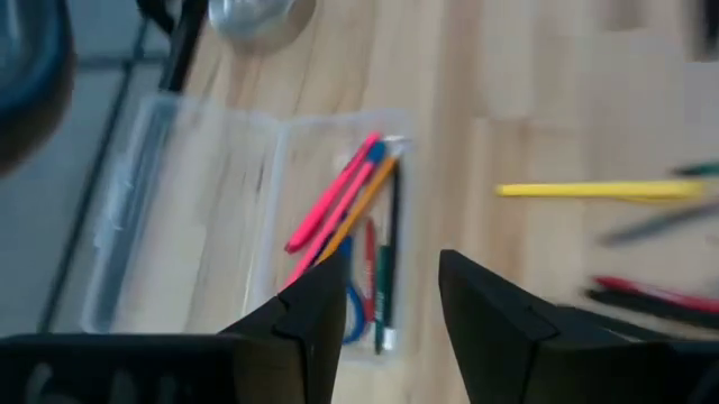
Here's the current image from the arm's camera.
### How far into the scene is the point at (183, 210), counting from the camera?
40.4 cm

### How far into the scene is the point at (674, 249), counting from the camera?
25.4 cm

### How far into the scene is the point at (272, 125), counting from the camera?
39.8 cm

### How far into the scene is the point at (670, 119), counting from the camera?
27.8 cm

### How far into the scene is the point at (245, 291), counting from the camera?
35.1 cm

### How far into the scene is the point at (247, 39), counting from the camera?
42.1 cm

